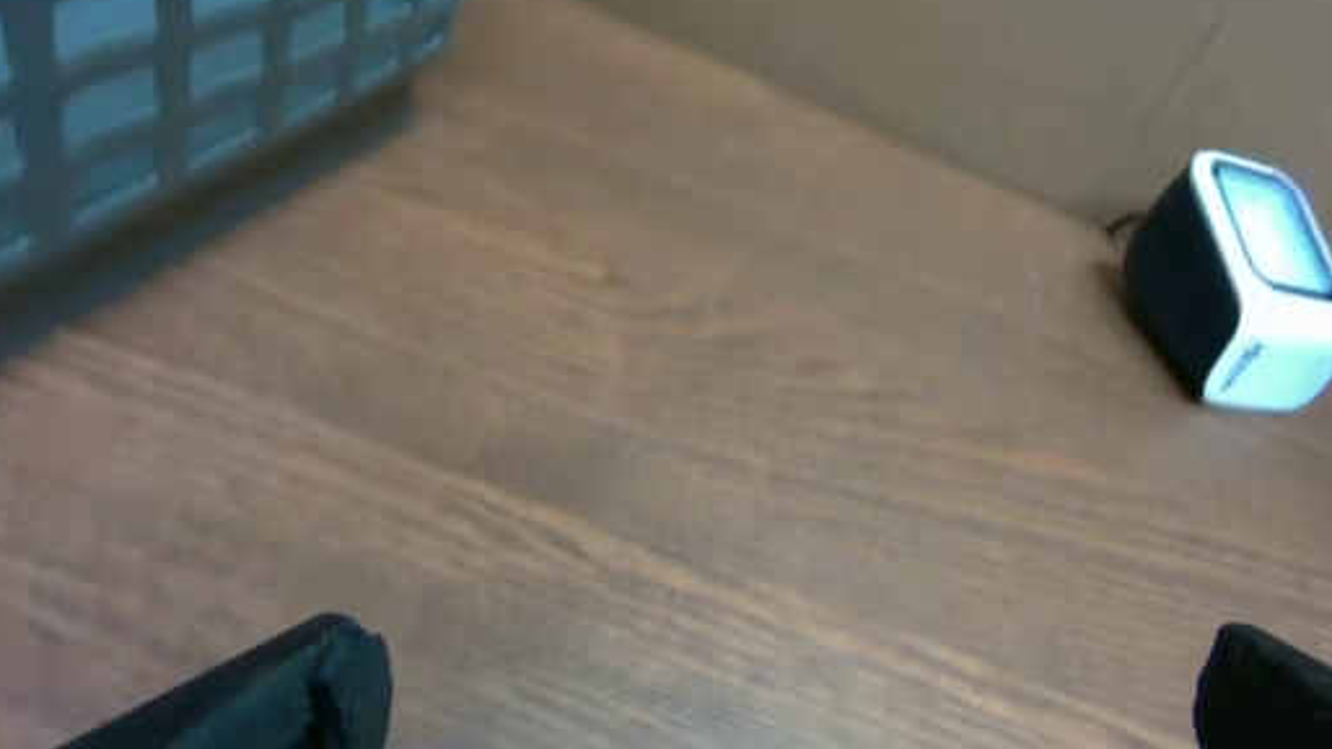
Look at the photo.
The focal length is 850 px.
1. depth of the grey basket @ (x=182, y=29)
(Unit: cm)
approx. 20.2 cm
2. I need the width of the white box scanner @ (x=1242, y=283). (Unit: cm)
approx. 11.3 cm
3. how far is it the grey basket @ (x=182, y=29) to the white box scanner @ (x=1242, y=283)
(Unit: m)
approx. 0.435 m
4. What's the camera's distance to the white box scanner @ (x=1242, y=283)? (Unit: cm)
approx. 41.7 cm
